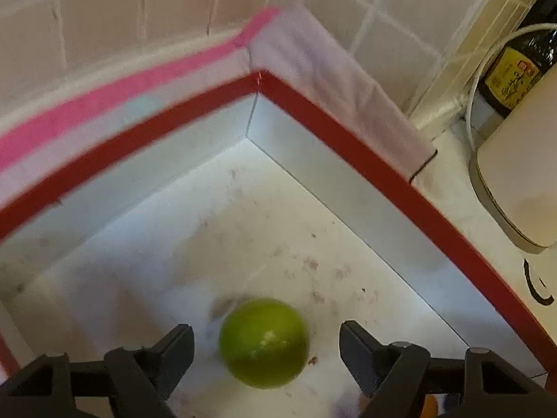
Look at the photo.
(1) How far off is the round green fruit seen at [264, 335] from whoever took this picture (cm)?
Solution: 16 cm
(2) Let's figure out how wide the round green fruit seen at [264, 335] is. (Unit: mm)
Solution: 44 mm
